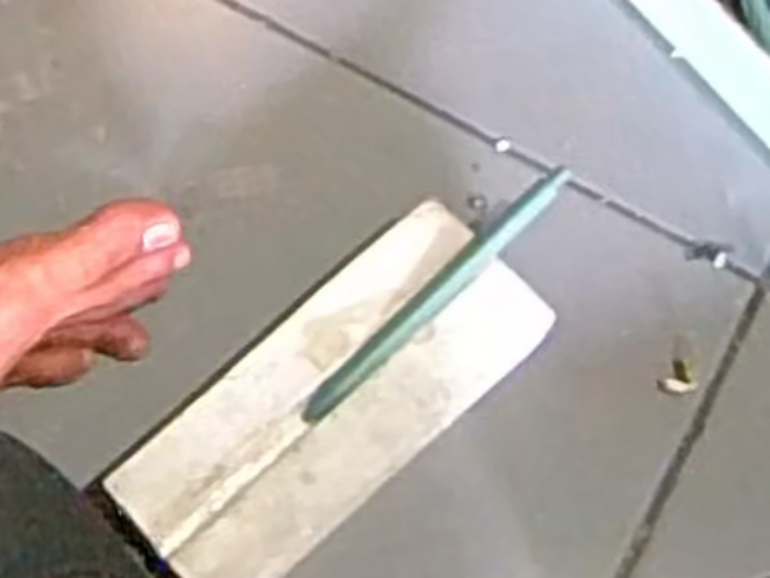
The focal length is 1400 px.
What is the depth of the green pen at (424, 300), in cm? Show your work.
Edge pixels: (305, 421), (566, 169)
True span across the view ≈ 14.7 cm
Span in the image = √((566 − 305)² + (421 − 169)²) = 363 px
Depth = focal length × true span ÷ span in the image = 1400 × 14.7 ÷ 363 = 56.7 cm
